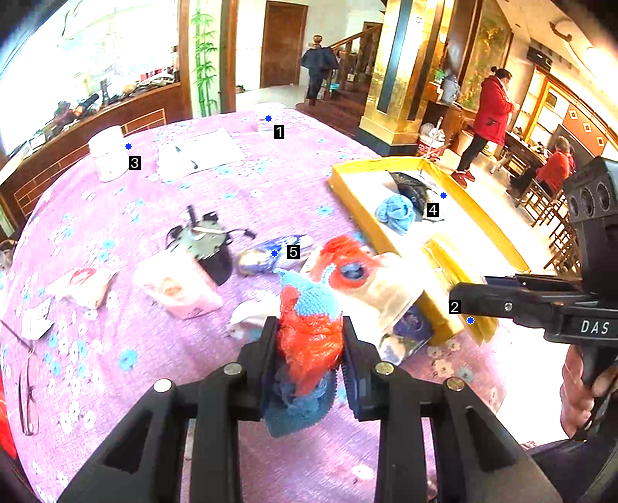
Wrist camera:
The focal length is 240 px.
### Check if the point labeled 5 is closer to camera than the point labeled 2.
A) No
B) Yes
A)

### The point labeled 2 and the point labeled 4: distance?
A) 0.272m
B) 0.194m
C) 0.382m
C)

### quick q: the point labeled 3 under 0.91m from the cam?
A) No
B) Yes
B)

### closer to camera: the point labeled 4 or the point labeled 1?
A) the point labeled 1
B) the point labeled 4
B)

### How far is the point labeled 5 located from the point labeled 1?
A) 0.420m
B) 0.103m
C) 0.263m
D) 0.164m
A)

